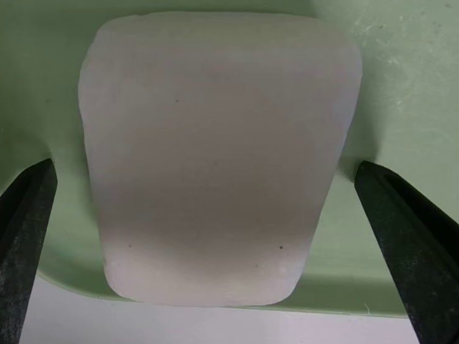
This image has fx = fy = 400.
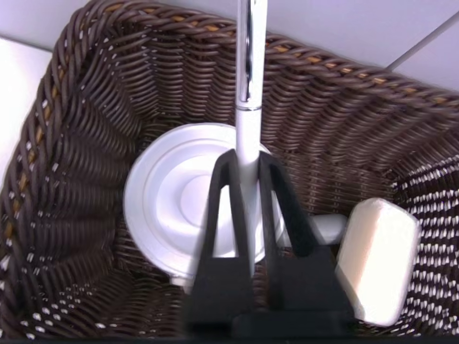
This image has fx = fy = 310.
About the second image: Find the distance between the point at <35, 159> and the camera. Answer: 150 mm
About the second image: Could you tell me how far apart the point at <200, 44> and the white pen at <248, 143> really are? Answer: 103 mm
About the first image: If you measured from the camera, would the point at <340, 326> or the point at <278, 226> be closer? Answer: The point at <278, 226>
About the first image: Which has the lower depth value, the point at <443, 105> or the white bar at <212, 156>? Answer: The white bar at <212, 156>
